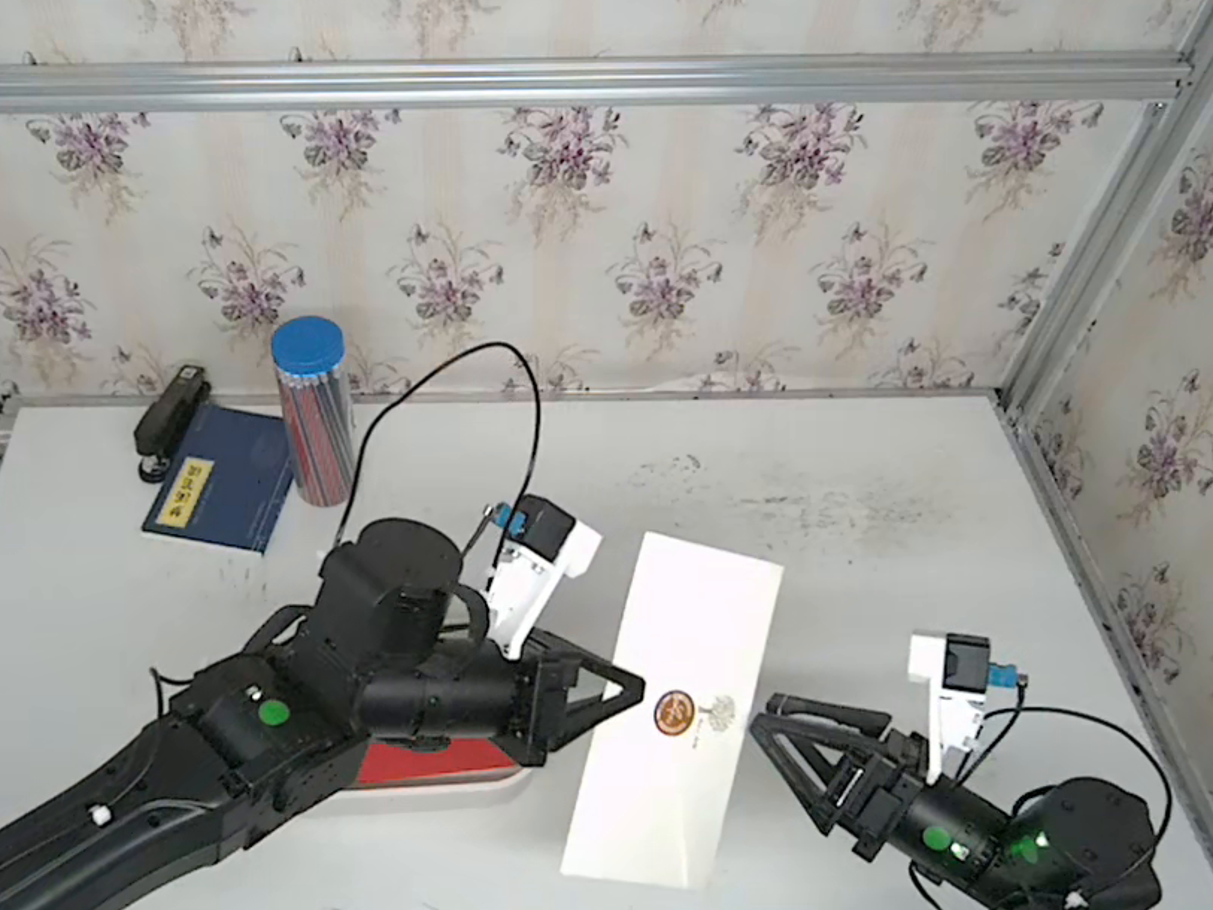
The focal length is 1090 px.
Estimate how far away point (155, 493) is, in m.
1.134
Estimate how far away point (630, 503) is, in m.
1.137
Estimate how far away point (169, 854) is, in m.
0.496
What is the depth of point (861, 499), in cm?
115.4
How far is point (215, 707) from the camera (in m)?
0.539
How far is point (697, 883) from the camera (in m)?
0.708
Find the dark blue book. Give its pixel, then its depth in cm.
(232, 472), 115.4 cm
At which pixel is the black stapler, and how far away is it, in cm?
(163, 424), 114.6 cm
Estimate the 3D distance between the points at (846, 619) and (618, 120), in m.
0.544
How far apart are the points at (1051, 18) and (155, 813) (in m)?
0.980
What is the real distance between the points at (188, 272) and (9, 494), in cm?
30.2
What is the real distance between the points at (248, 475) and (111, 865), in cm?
71.2
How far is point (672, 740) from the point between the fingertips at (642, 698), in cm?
4.1
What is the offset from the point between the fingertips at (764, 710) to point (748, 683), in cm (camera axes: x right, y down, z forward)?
-1.8, -2.3, -2.9
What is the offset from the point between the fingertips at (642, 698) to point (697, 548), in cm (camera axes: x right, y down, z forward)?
3.7, -9.3, 1.4
